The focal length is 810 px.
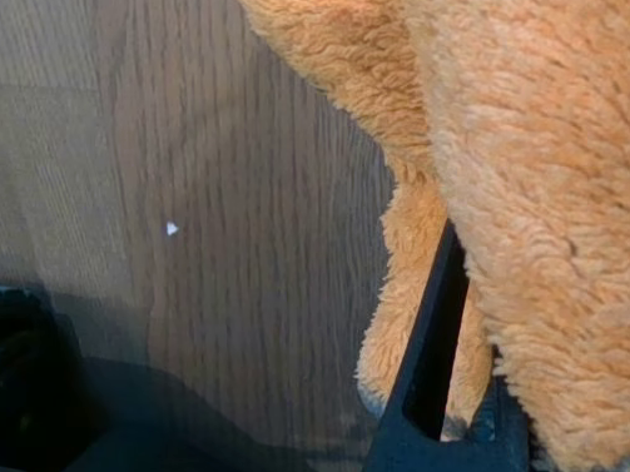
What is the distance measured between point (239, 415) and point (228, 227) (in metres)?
0.138

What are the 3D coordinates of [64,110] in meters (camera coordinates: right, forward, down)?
(-0.139, 0.499, -0.072)

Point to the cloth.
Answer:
[583,80]

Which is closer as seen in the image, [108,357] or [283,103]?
[283,103]

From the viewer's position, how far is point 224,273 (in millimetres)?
519

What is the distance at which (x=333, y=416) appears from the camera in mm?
544

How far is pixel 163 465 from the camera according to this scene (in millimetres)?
523

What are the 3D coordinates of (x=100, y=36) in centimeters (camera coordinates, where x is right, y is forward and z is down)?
(-11.4, 47.3, -10.9)

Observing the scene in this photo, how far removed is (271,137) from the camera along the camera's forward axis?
47.1 centimetres

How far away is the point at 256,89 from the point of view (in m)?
0.462

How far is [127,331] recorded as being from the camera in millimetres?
557

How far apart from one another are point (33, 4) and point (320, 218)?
0.628 feet

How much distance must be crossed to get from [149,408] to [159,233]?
133 mm

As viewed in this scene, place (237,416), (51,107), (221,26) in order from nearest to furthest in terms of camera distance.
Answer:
(221,26)
(51,107)
(237,416)

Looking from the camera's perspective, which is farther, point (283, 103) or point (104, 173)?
point (104, 173)

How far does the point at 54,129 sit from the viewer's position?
50.7 centimetres

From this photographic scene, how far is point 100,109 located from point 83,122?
14mm

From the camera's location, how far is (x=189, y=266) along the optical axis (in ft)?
1.715
